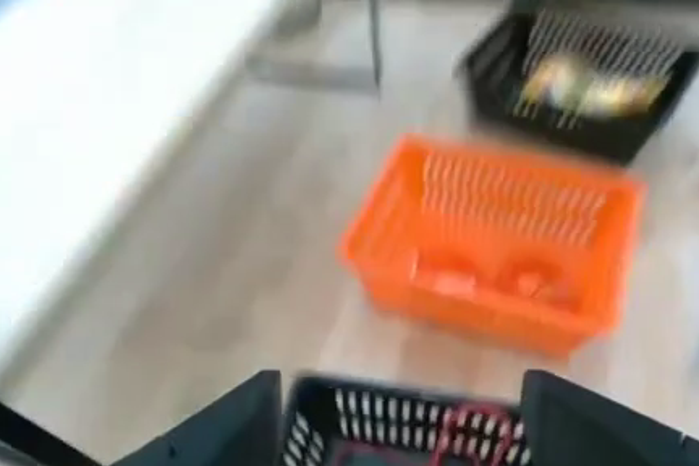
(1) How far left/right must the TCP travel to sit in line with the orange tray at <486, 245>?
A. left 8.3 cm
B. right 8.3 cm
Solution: B. right 8.3 cm
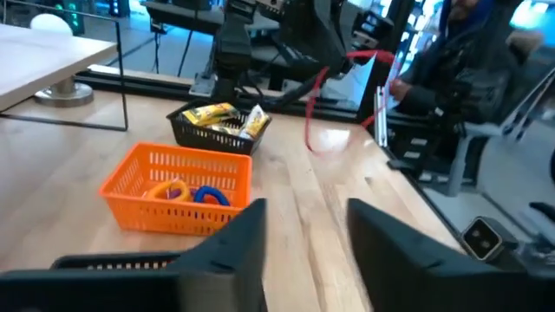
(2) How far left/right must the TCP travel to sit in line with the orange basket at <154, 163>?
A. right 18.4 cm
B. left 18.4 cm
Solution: B. left 18.4 cm
